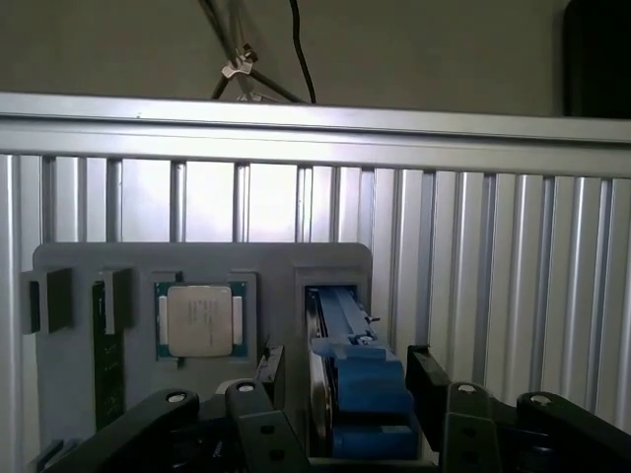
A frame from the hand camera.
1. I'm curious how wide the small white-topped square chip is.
roughly 38 mm
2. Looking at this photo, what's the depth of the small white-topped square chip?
roughly 231 mm
